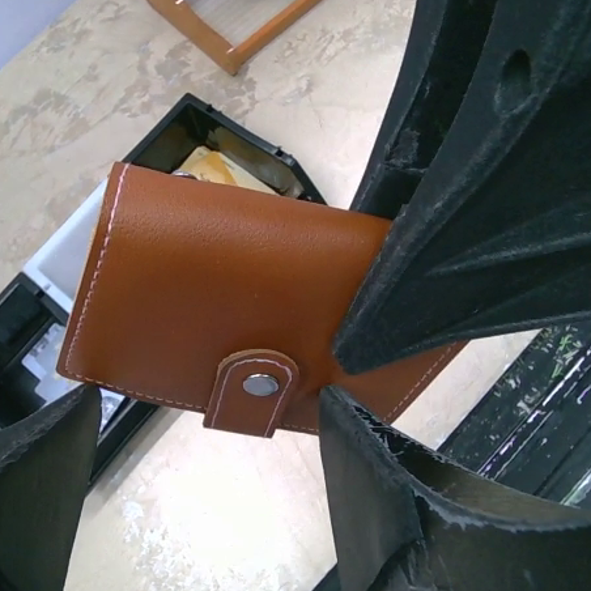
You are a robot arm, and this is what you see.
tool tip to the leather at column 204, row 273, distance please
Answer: 4.8 centimeters
